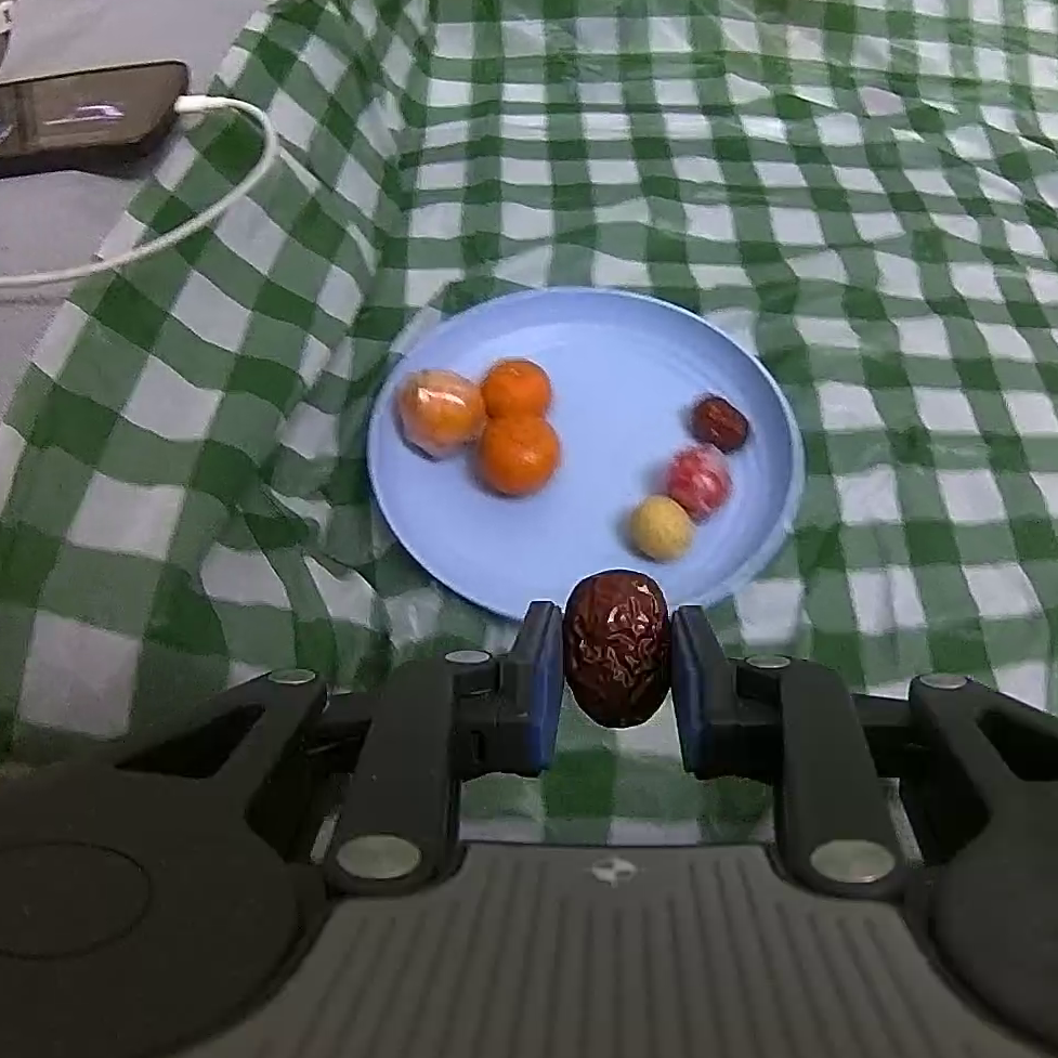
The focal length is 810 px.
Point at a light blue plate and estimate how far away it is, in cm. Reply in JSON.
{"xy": [629, 362], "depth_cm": 42.7}
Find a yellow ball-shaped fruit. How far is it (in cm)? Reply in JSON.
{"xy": [658, 527], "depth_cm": 34.9}
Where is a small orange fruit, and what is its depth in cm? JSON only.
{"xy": [521, 449], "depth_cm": 36.0}
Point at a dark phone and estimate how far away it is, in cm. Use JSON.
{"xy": [100, 121], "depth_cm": 28.1}
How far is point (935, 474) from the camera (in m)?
0.40
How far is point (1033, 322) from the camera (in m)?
0.49
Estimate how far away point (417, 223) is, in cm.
49.3
